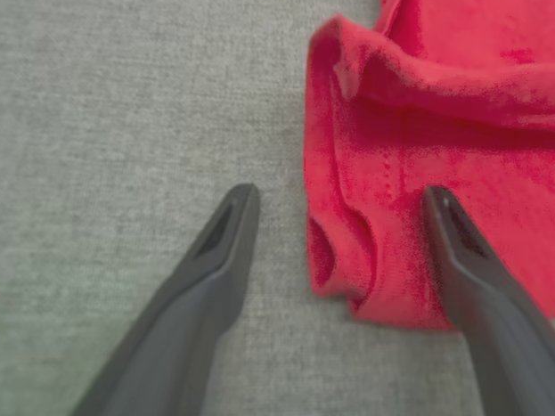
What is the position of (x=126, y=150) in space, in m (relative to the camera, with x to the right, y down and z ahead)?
(-0.035, -0.014, 0.109)

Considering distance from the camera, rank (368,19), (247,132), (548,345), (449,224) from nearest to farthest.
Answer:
(548,345)
(449,224)
(247,132)
(368,19)

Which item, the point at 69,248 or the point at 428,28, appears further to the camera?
the point at 428,28

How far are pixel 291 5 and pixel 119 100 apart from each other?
0.060m

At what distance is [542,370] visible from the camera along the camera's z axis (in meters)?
0.058

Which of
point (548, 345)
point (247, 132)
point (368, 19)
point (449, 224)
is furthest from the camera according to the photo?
point (368, 19)

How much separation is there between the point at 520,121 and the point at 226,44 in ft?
0.276

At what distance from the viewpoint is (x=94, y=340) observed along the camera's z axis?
0.091 metres

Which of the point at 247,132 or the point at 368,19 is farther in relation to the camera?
the point at 368,19

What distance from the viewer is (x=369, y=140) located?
0.357 ft

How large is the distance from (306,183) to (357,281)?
2.7 cm

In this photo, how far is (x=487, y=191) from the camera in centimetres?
10.4

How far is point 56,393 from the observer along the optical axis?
0.087 meters

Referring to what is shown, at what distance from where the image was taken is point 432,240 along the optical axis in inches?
3.56

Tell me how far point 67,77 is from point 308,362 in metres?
0.092

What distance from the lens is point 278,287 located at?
95mm

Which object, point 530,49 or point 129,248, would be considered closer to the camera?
point 129,248

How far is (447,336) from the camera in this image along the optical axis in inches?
3.57

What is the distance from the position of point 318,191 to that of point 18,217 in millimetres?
64

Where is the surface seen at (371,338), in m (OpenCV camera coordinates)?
(0.019, 0.027, 0.091)

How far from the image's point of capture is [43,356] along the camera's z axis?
0.090m

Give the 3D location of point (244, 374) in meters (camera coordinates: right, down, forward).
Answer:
(-0.006, 0.032, 0.088)

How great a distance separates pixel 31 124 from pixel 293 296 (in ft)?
0.243
